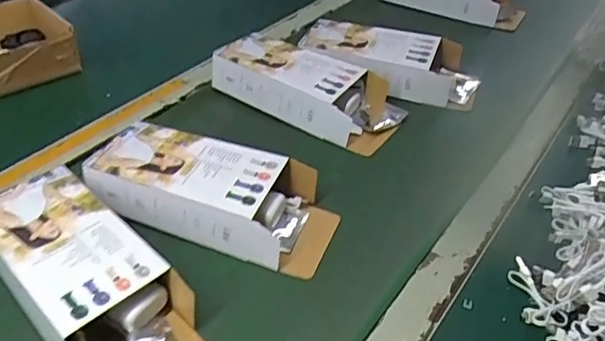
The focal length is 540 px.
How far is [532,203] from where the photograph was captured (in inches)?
22.53

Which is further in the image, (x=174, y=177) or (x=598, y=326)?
(x=174, y=177)

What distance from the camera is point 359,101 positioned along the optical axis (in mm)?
729

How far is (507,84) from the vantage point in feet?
3.695

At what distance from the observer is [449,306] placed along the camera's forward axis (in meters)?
0.487

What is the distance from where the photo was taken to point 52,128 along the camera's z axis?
2.756 feet

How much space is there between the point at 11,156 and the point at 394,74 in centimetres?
58.3

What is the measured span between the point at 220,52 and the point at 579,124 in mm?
473

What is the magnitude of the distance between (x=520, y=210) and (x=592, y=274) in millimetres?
100

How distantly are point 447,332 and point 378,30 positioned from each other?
1.573ft

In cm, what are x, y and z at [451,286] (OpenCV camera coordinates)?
(13.8, 10.8, 50.5)

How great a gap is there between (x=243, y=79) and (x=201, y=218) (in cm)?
25.3

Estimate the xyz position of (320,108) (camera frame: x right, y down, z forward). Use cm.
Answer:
(2.2, -7.6, 66.7)

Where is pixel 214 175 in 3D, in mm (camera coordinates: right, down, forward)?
(-90, 5, 556)

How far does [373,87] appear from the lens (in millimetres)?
725

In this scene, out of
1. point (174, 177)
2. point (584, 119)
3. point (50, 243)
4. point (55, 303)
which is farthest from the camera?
point (584, 119)

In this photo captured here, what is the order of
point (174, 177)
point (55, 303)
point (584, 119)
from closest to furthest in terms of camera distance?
point (55, 303) → point (174, 177) → point (584, 119)

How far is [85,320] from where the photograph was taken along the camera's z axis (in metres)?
0.422

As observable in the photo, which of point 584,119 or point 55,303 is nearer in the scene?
point 55,303

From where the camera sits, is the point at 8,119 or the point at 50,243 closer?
the point at 50,243

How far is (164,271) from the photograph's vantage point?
0.459 metres

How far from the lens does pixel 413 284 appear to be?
1.663 feet
